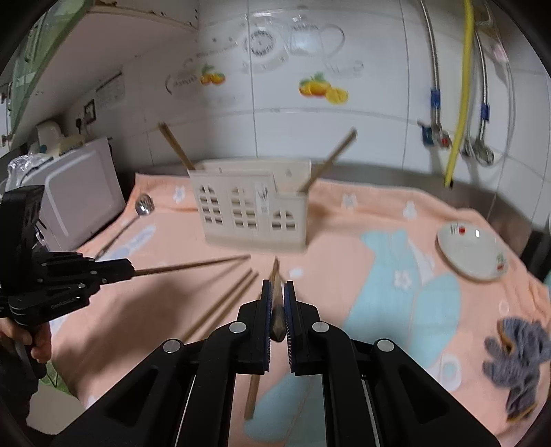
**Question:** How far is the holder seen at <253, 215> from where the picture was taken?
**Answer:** Its depth is about 32.5 cm.

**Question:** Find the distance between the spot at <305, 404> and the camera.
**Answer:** I'd estimate 15.8 cm.

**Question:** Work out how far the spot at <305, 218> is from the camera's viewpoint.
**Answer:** It's roughly 32.2 cm from the lens.

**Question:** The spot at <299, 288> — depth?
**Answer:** The camera is 29.0 cm from the spot at <299, 288>.

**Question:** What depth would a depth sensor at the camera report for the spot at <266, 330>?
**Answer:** It's about 7.8 cm away.

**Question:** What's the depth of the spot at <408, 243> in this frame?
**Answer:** 35.8 cm from the camera.

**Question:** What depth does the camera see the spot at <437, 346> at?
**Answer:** About 17.8 cm from the camera.

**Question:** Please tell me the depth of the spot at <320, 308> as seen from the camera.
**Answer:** Close to 25.9 cm.

